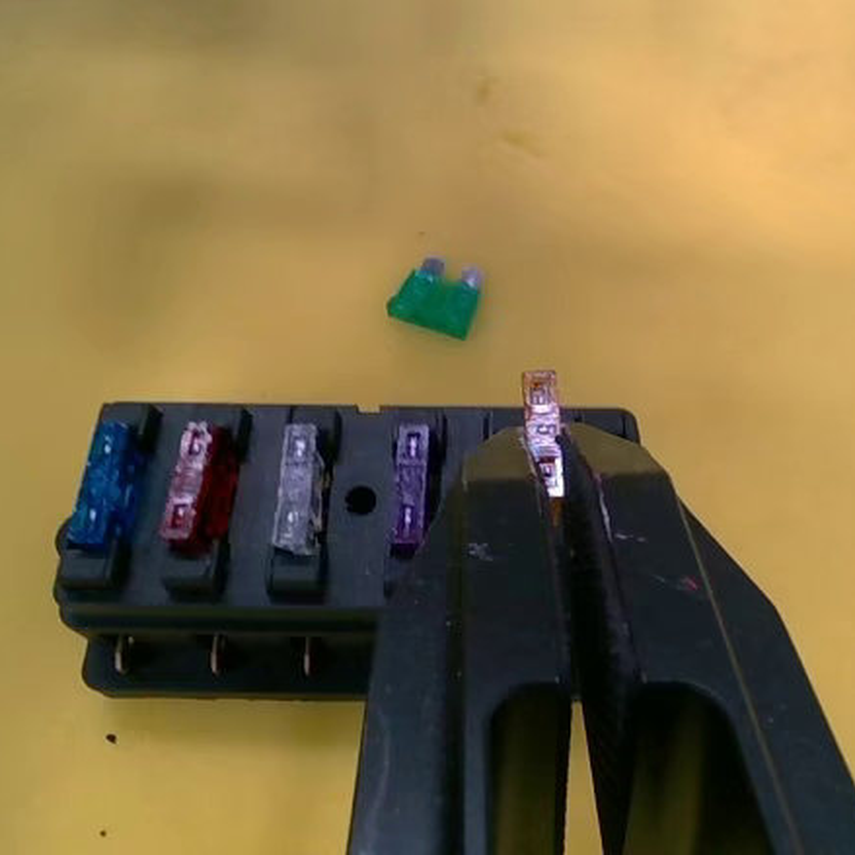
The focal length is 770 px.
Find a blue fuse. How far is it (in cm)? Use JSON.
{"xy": [102, 519], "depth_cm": 11.4}
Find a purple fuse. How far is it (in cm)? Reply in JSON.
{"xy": [413, 435], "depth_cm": 12.3}
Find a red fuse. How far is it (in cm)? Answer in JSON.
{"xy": [207, 466], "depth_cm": 11.7}
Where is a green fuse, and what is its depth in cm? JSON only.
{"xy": [431, 300], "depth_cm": 16.7}
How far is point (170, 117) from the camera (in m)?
0.195
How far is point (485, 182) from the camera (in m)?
0.189
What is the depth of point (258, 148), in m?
0.191
